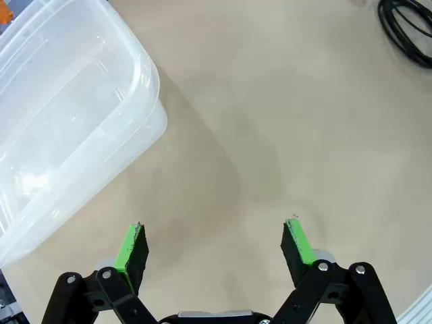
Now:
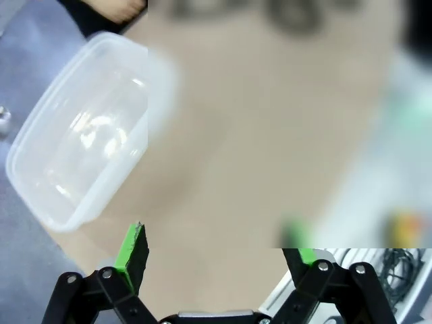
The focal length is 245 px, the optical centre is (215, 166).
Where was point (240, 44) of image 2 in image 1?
[321, 46]
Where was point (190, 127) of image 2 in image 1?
[177, 180]
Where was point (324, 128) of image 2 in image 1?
[398, 252]
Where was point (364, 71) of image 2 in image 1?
out of view
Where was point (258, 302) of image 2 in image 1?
out of view
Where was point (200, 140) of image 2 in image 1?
[187, 210]
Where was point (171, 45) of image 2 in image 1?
[198, 13]
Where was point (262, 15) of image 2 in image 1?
[368, 10]
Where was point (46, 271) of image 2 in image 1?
hidden
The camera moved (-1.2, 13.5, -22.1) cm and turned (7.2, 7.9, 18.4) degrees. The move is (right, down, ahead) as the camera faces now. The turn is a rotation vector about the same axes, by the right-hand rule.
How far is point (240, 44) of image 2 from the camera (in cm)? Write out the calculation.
In image 1: (321, 46)
Lens distortion: too large to triangulate
Depth ≈ 49.5 cm
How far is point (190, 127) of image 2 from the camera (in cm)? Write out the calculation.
In image 1: (177, 180)
Lens distortion: small
Without the rotation = (177, 180) rotated by (-7.2, -7.9, -18.4) degrees = (153, 229)
Shift in y = 229 - 127 = 102 px
Pixels from centre = 229 - 166 = 63 px
Depth = (focal length * move down - pixels from centre * move ahead) / shift = (245 * 13.5 - 63 * (-22.1)) / 102 = (3307.5 - (-1392.3)) / 102 = 4699.8 / 102 = 46.1 cm
